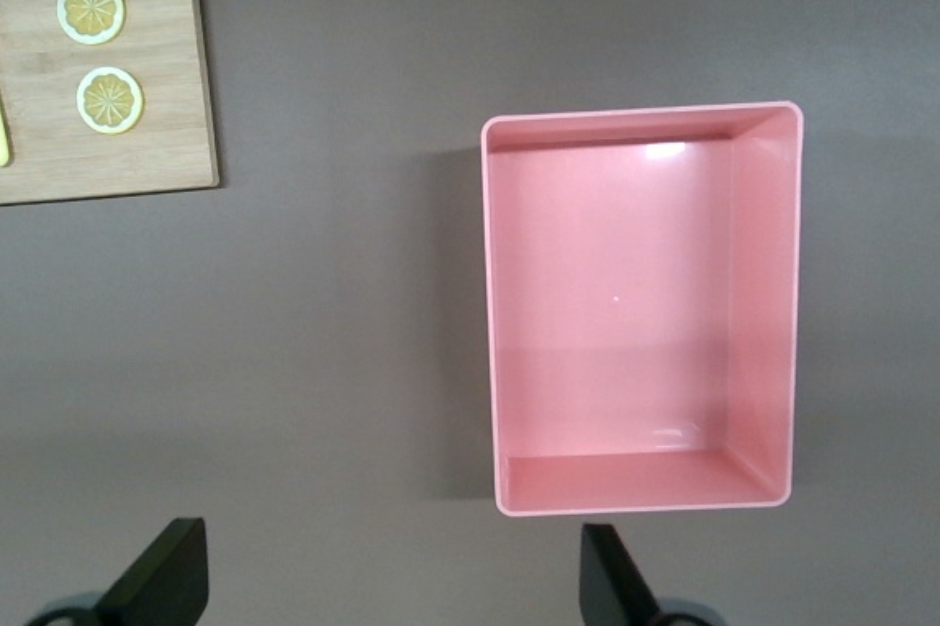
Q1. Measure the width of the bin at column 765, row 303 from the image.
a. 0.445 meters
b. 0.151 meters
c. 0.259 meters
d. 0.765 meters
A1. c.

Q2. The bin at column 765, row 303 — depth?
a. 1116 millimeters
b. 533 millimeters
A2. b.

